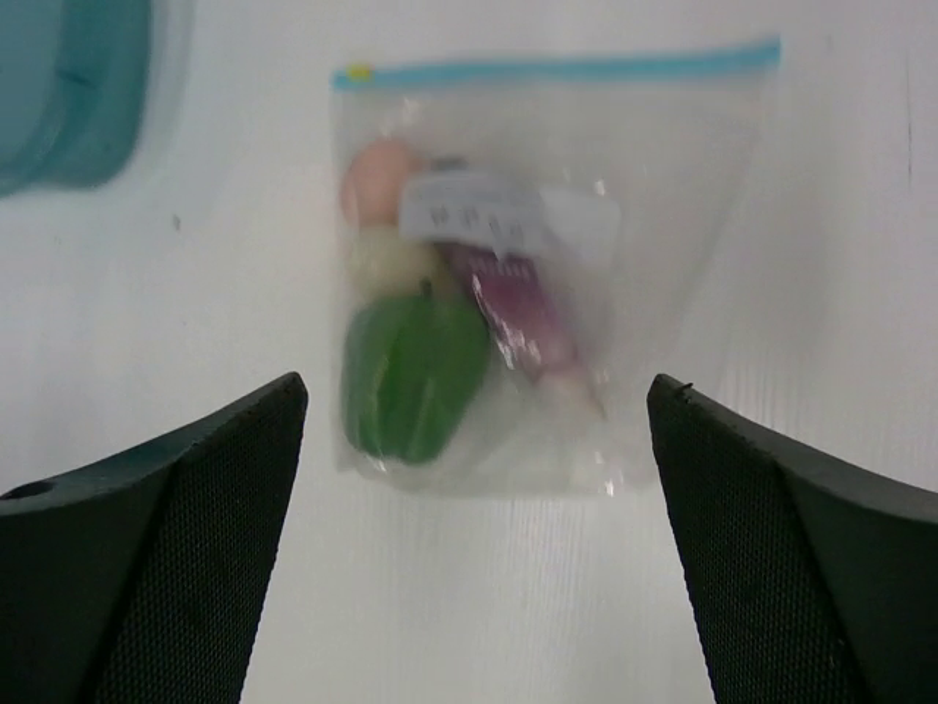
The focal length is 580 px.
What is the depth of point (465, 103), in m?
0.34
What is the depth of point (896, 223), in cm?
29.1
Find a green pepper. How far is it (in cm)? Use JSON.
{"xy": [418, 352], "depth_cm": 29.4}
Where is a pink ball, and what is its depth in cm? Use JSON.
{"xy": [383, 167], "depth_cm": 34.9}
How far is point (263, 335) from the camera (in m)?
0.37
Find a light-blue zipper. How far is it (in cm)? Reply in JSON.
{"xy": [756, 57], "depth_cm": 30.6}
